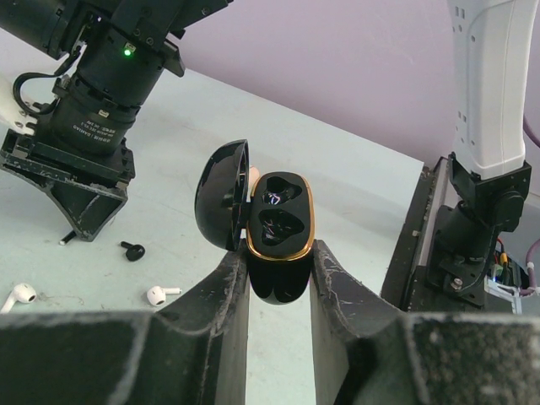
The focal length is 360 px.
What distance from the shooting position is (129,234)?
15.89 inches

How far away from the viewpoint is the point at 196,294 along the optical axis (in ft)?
0.301

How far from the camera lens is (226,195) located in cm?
11.2

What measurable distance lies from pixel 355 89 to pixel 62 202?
1.977 feet

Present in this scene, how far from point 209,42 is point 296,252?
2.812ft

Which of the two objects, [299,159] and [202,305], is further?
[299,159]

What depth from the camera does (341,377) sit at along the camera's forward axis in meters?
0.065

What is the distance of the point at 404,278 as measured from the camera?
0.438 m

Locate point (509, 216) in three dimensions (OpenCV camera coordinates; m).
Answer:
(0.269, 0.016, 0.391)

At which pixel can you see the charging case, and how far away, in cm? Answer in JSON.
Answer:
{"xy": [278, 253], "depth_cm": 11.4}

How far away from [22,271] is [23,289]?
0.037 meters

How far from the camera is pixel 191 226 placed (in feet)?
1.425

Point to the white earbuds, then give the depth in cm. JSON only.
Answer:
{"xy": [18, 294], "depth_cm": 31.1}

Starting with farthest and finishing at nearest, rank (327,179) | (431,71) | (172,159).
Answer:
1. (431,71)
2. (327,179)
3. (172,159)

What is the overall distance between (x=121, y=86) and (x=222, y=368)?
0.279 meters

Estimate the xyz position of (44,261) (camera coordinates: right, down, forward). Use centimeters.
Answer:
(-21.4, 5.7, 35.5)

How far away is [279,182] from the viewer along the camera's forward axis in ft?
0.453

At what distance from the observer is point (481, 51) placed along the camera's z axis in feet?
0.994

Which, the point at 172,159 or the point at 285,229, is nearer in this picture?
the point at 285,229
